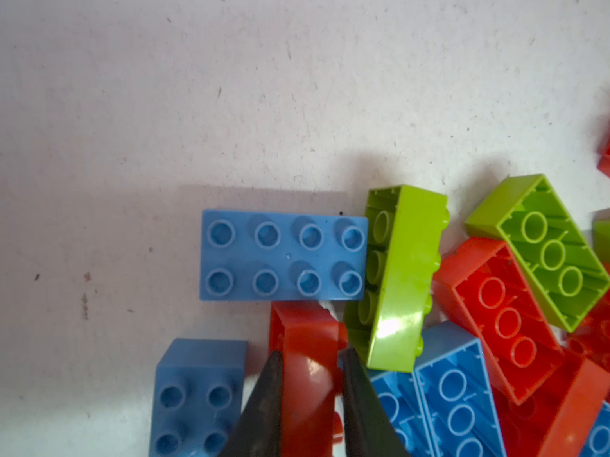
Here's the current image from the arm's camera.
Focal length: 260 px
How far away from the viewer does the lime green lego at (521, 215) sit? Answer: Roughly 11.8 centimetres.
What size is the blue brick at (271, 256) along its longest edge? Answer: Roughly 6.2 centimetres.
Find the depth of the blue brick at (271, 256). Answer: Roughly 9.7 centimetres.
